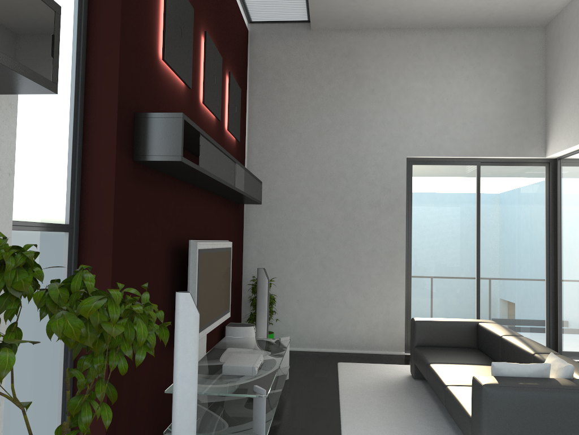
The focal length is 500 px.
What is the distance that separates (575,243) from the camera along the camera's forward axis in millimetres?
6235

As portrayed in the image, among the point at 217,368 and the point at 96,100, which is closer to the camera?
the point at 96,100

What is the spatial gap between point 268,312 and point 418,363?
1.89 metres

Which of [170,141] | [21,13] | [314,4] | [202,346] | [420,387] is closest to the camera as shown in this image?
[21,13]

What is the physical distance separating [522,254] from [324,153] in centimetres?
304

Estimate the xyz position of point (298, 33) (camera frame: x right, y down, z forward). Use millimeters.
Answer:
(125, -2612, 7138)

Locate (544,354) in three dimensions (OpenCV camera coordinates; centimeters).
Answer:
(199, 107, 392)

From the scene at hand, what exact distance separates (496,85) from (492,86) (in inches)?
1.8

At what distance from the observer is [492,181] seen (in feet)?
22.8

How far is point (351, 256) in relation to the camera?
6.92m

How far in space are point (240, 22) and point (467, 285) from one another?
467 centimetres

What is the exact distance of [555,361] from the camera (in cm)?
340

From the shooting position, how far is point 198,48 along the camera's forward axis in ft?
15.0

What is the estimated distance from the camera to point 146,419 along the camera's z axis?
3397 mm

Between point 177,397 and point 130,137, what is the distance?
5.36 feet

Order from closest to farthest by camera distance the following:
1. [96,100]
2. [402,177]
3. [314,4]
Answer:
[96,100], [314,4], [402,177]

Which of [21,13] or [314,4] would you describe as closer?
[21,13]

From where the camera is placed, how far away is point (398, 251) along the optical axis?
6875mm

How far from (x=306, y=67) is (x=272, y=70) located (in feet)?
1.61

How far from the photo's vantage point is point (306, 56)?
7112 millimetres

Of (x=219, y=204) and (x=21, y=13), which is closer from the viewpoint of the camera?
(x=21, y=13)

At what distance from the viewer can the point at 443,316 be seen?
22.6 feet

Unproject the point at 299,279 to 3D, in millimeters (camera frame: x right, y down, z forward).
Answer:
(138, 860, 6969)
